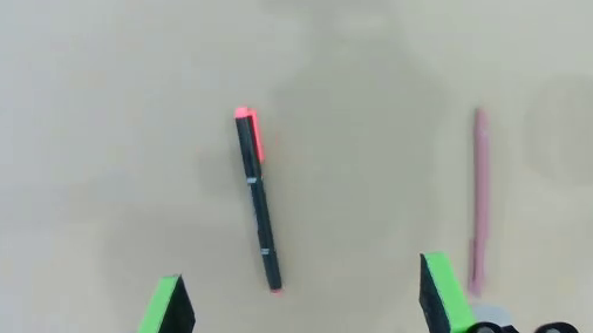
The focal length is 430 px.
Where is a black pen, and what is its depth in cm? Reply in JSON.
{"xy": [245, 116], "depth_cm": 27.6}
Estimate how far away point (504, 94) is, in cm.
27.3
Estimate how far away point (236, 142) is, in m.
0.291
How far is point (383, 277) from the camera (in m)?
0.303
